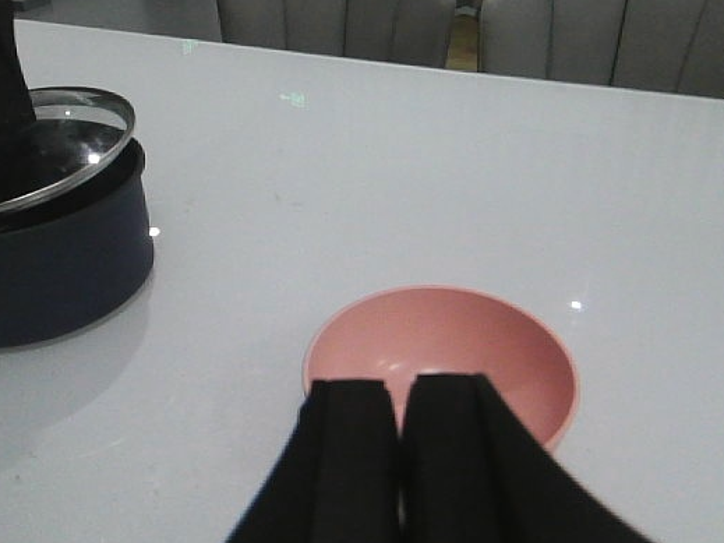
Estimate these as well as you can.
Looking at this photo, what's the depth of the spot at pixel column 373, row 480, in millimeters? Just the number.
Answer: 85
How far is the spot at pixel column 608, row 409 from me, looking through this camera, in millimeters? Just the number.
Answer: 394
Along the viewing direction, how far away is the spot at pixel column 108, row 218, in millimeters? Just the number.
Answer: 425
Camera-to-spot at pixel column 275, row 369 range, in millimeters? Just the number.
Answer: 422
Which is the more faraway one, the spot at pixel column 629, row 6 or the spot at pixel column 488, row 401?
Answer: spot at pixel column 629, row 6
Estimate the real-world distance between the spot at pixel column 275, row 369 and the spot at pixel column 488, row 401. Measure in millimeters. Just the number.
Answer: 330
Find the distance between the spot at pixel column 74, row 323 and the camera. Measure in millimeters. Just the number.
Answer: 447
